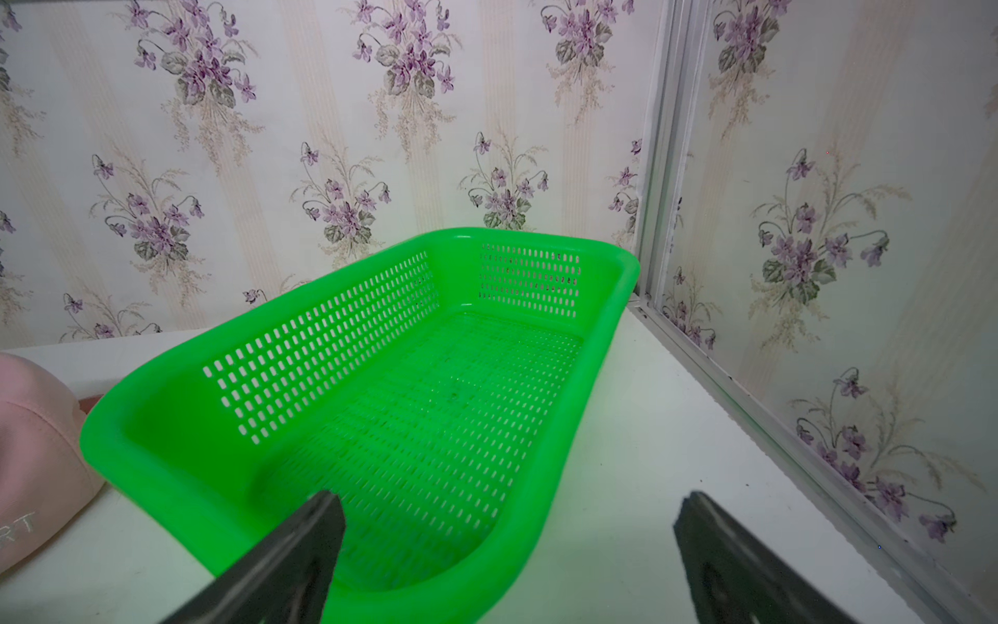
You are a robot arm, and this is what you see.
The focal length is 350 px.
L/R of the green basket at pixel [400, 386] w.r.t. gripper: left
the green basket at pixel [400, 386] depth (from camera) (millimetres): 339
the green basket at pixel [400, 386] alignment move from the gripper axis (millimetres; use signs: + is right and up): -101, -126
